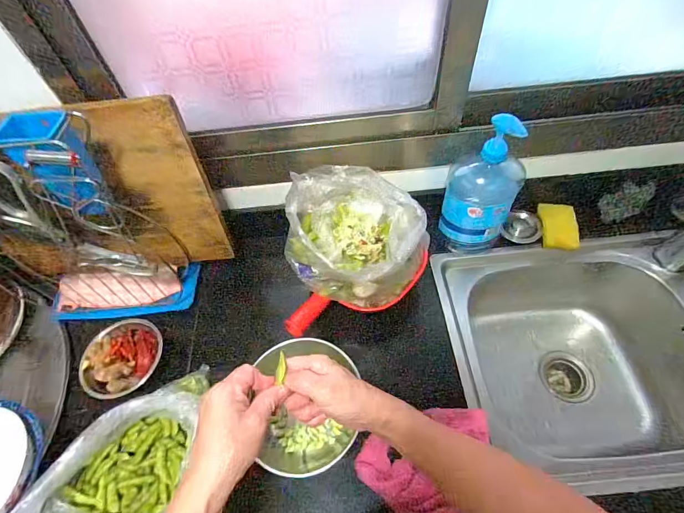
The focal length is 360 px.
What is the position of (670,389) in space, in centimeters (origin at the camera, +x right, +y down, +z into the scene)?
(62.0, 25.2, 67.8)

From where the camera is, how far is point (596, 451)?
665mm

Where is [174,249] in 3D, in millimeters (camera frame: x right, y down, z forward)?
(-300, -12, 644)

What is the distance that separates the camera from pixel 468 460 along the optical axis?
15.05 inches

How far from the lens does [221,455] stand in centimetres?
31.7

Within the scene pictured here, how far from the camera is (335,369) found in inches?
15.36

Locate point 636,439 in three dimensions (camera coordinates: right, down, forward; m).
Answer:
(0.534, 0.332, 0.652)

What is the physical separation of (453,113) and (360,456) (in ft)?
1.748

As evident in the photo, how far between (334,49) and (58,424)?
0.727 m

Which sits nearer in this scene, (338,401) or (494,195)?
(338,401)

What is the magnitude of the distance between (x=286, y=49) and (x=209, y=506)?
0.529m

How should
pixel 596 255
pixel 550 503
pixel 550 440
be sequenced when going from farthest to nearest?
pixel 596 255 > pixel 550 440 > pixel 550 503

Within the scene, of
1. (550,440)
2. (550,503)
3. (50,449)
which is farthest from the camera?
(550,440)

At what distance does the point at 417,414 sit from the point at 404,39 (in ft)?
1.593

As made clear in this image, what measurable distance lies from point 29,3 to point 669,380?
114.0 centimetres

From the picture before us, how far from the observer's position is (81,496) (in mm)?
493

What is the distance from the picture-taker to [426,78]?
0.535 meters

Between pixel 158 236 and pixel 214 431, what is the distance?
0.401 m

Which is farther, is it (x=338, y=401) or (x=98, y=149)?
(x=98, y=149)

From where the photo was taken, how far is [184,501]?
0.984 ft

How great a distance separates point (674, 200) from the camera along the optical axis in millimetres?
692

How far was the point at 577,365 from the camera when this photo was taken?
77.2 centimetres

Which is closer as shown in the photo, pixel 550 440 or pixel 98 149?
pixel 98 149
